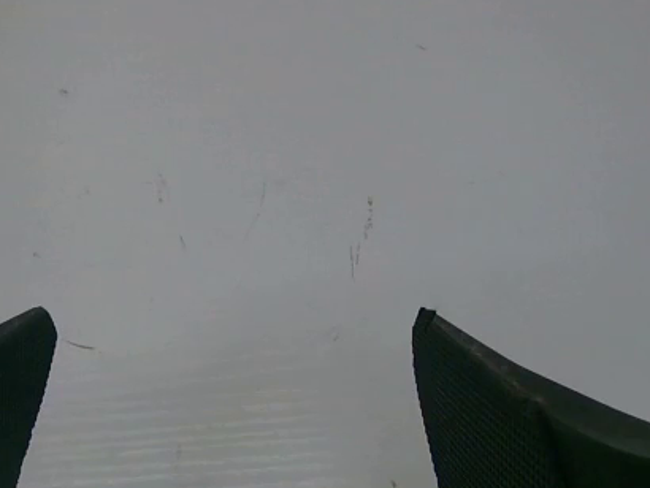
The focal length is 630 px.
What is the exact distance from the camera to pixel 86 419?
24.6 cm

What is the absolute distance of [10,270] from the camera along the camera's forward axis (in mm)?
287

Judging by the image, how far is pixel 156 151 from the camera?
0.330 m

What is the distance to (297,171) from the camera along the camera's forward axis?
32.2cm

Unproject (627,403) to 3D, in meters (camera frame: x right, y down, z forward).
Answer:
(0.117, 0.062, 0.255)

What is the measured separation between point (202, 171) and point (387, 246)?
104 mm

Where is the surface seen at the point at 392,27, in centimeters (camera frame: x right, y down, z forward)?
(4.0, -13.2, 38.6)

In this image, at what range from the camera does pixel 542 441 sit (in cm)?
8.4

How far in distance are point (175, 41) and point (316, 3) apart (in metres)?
0.094

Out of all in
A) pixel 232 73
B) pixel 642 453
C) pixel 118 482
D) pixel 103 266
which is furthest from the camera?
pixel 232 73

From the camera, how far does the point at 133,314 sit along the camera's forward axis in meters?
0.274

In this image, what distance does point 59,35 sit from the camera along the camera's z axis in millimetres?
387

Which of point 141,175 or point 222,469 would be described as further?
point 141,175

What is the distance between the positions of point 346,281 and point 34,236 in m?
0.157

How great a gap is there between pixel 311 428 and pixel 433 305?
77 millimetres

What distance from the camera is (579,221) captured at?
0.999ft

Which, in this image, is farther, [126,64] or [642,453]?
[126,64]

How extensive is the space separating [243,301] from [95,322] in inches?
2.66

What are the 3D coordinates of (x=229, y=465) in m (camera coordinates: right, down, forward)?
(-0.038, 0.086, 0.238)

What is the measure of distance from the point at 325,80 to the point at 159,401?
8.08 inches

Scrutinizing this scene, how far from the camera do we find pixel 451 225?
30.3 cm

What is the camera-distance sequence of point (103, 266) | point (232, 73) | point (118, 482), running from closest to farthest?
point (118, 482) < point (103, 266) < point (232, 73)

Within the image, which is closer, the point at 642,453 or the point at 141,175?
the point at 642,453
